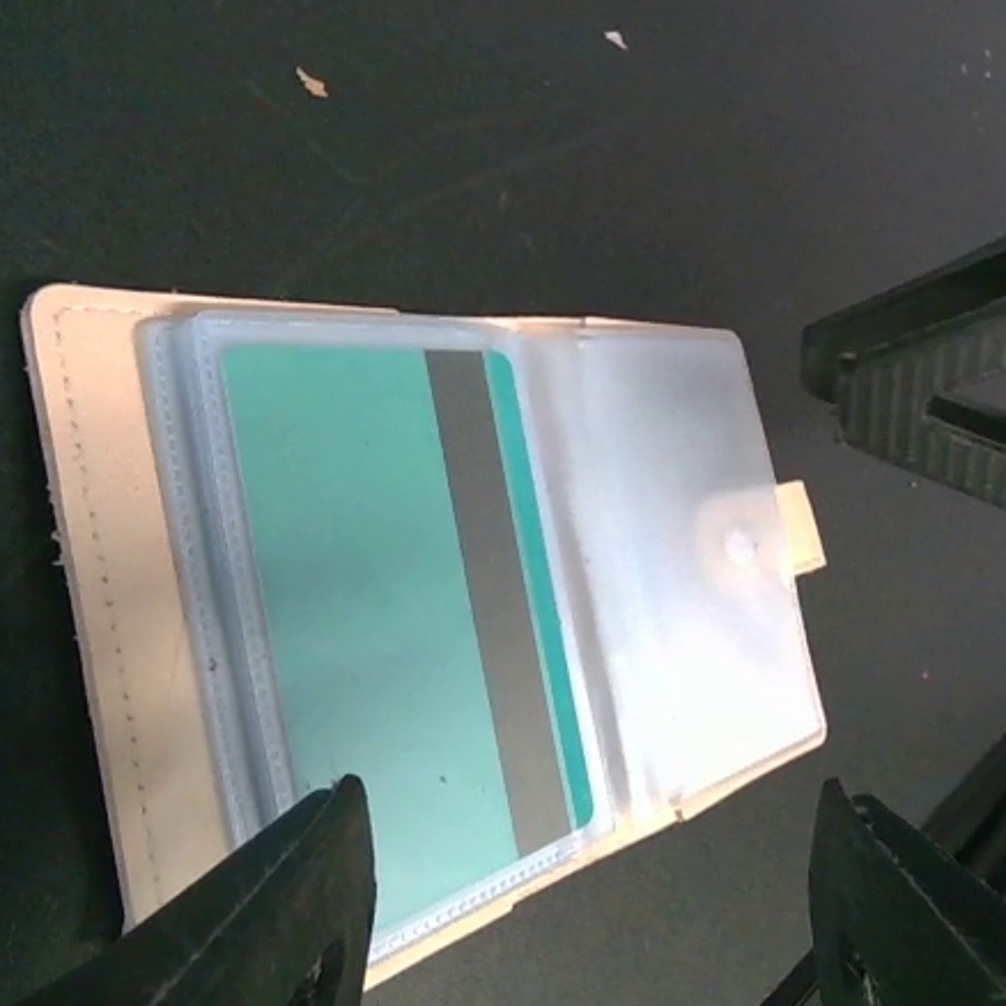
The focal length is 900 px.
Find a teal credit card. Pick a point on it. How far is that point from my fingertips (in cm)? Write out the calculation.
Where the fingertips would meet: at (593, 837), depth: about 9.6 cm
Teal credit card: at (384, 460), depth: about 14.2 cm
Ahead = object depth - fingertip depth = 14.2 - 9.6 = 4.6 cm
Right of the fingertips: about -3.3 cm
Down from the fingertips: about -4.3 cm
Straight-line distance = sqrt(ahead^2 + right^2 + down^2) = sqrt(4.6^2 + (-3.3)^2 + (-4.3)^2) = 7.1 cm
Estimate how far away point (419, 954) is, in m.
0.139
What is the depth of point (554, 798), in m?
0.156
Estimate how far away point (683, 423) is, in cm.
20.1
